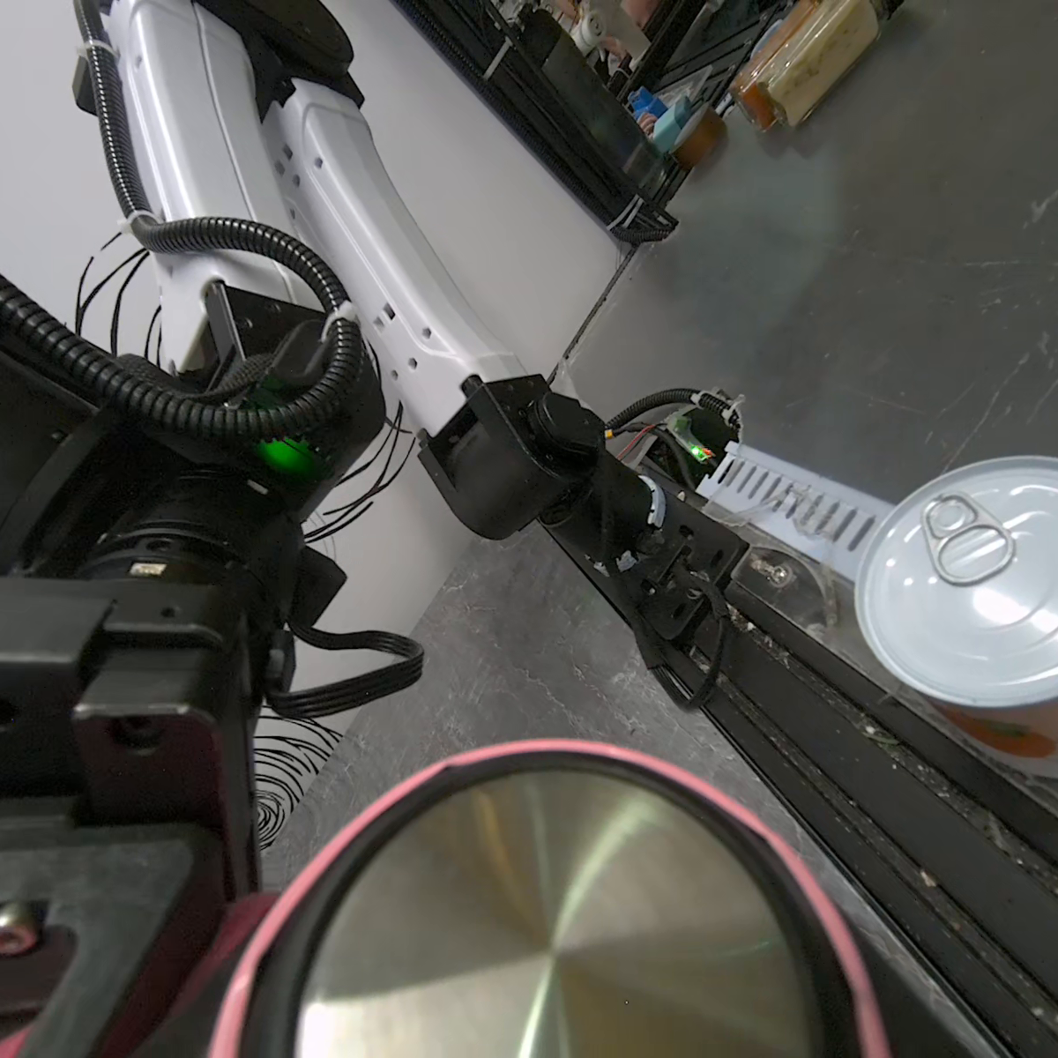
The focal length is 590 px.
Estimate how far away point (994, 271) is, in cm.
29.7
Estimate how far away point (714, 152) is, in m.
0.61
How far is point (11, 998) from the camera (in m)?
0.09
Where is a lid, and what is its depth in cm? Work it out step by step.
Pixel: (1010, 585)
Edge pixels: (1011, 458), (1011, 705)
Size in pixels = 705 - 458 = 247 px
Real size ≈ 7.4 cm
Distance from the camera = focal length * real size / size in pixels = 590 * 7.4 / 247 = 17.7 cm
